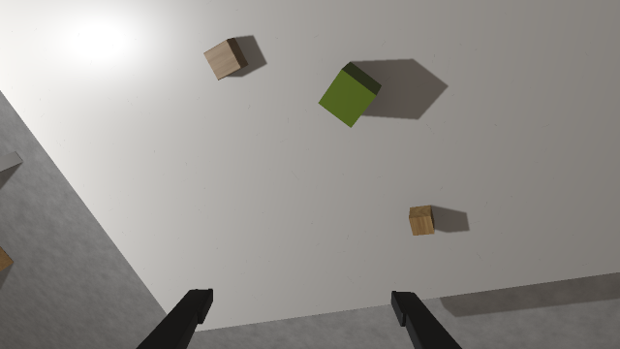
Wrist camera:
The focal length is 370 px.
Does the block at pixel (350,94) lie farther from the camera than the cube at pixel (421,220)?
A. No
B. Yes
A
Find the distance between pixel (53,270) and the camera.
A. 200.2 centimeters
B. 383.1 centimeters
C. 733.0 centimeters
A
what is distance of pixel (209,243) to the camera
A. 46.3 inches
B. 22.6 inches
B
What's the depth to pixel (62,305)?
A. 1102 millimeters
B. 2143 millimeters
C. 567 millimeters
B
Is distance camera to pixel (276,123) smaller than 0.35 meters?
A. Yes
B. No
B
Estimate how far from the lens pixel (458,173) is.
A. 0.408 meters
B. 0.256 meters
A
